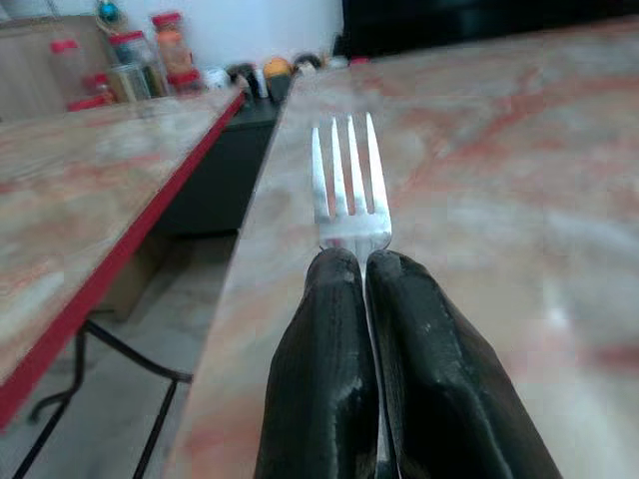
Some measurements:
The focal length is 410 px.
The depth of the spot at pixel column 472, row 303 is 21.0 cm.
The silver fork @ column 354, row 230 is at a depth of 12.2 cm.
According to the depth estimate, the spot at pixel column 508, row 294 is 21.1 cm from the camera.
